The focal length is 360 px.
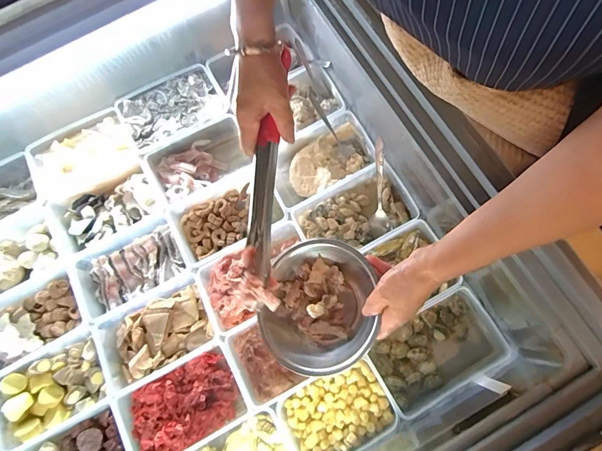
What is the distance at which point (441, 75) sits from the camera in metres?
0.352

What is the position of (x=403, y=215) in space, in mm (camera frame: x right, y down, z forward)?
(180, -17, 624)

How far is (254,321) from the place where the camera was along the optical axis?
593mm

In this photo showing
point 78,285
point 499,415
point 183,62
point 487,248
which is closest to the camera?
point 487,248

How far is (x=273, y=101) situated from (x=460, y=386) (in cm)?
46.1

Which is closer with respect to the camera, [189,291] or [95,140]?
[189,291]

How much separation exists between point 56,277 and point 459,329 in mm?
711

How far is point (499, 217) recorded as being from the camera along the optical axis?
318 mm

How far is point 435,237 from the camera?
0.573 meters

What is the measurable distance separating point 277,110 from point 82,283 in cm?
50.6

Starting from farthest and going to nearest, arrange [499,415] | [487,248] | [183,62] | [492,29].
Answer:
[183,62]
[499,415]
[487,248]
[492,29]

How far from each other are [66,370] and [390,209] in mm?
613

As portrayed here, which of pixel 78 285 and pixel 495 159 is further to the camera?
pixel 78 285

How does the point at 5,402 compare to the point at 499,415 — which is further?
the point at 5,402

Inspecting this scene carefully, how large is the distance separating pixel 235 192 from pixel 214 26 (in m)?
0.341

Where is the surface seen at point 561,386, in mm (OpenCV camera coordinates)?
(274, 169, 362)

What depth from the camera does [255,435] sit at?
56.7cm

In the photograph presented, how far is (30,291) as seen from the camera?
689 millimetres

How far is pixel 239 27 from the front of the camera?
377mm

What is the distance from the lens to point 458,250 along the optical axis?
0.339m

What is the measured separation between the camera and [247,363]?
0.598m

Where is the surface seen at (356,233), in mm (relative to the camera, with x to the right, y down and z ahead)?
(99, 13, 629)

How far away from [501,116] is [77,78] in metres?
0.736
